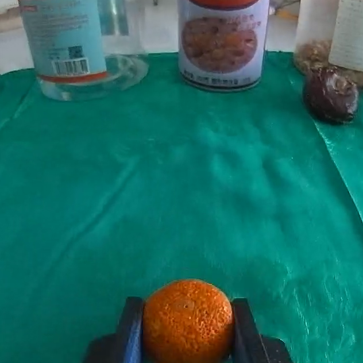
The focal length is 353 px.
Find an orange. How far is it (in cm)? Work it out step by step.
Pixel: (188, 327)
Edges: (143, 328), (233, 328)
Size in pixels = 233 - 143 = 90 px
True size ≈ 2.8 cm
Depth = focal length * true size / size in pixels = 353 * 2.8 / 90 = 11.0 cm
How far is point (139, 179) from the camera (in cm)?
17.6
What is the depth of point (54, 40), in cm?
19.8
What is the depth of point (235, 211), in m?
0.162
